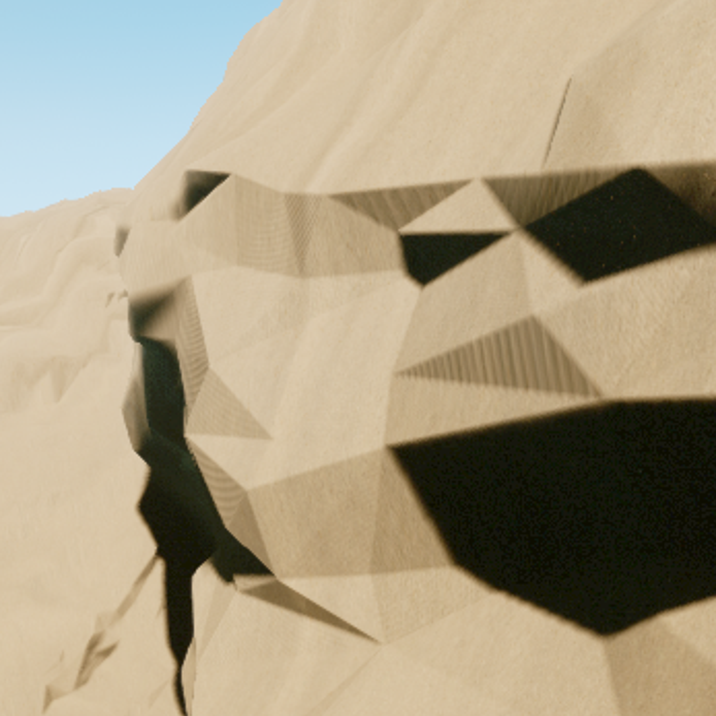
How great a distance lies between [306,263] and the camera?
4.33 metres

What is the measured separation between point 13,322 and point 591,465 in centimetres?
1612

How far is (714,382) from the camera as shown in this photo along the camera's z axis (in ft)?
6.06

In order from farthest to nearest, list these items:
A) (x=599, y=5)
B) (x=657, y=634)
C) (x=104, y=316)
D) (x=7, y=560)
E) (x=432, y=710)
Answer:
(x=104, y=316)
(x=7, y=560)
(x=599, y=5)
(x=432, y=710)
(x=657, y=634)

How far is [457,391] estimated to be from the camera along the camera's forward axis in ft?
10.1

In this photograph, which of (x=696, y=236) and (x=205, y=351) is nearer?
(x=696, y=236)

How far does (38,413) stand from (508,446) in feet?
44.9

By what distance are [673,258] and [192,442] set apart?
12.7 ft

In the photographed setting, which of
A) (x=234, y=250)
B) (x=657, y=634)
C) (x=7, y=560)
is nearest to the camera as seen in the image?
(x=657, y=634)

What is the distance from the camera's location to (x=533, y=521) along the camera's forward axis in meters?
3.02

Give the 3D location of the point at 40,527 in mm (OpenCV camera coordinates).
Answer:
(-5778, 3155, 13269)

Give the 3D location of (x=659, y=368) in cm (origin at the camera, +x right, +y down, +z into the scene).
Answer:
(100, 3, 207)

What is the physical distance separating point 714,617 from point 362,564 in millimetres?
2208

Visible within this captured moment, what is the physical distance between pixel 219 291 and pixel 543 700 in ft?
12.0

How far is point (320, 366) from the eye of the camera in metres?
4.07

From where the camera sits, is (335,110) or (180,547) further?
(180,547)

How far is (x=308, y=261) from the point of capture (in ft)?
14.2

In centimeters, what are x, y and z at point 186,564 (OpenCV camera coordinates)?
(-339, 423, 1413)

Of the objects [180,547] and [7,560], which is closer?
[7,560]

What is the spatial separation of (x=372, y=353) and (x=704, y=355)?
2.12m

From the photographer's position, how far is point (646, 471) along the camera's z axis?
89.8 inches

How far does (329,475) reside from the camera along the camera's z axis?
12.5ft

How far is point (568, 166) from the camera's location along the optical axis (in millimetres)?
2445
